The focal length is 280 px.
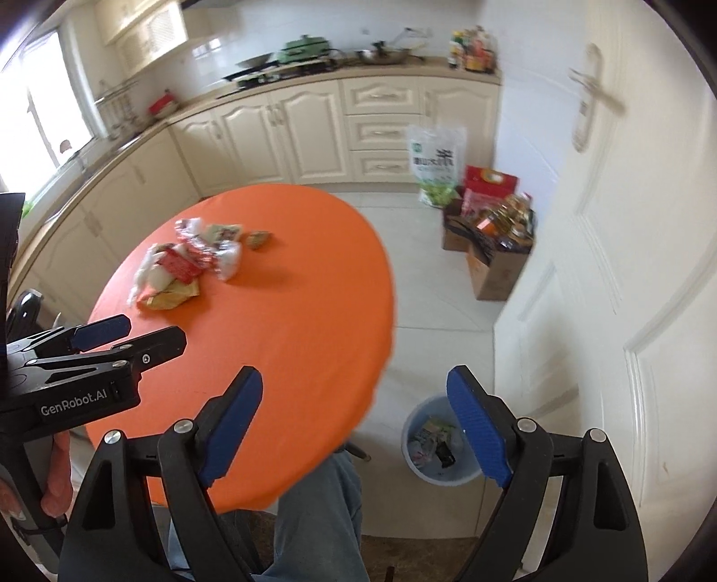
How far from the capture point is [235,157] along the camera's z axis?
1663mm

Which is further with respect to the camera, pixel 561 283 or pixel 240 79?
pixel 240 79

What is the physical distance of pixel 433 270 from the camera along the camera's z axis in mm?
1314

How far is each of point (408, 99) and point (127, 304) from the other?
1507 millimetres

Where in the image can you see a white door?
[628,268]

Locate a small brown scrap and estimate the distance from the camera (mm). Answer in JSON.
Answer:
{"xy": [259, 239], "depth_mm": 409}

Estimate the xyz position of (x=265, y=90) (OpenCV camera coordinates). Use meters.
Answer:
(-0.512, -1.226, 1.237)

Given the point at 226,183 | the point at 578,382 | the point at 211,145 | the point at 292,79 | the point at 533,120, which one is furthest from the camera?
the point at 226,183

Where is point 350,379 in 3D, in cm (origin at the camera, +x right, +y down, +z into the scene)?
(-0.1, 8.3, 27.1)

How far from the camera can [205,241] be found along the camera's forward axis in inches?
15.09

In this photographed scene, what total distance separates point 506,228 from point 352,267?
2.912ft

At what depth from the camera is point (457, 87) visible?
1.040 m

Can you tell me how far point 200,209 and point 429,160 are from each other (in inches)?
49.16

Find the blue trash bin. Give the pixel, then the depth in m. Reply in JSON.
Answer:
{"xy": [442, 442], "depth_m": 0.812}

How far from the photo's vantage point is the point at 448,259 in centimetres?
133.9

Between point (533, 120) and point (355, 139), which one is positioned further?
point (355, 139)

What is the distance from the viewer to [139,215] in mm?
1393

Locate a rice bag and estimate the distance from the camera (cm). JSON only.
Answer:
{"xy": [437, 165], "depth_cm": 134.8}

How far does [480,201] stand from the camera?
113.6 centimetres

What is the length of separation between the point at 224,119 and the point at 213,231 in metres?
1.586

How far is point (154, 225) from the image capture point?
156.1 cm
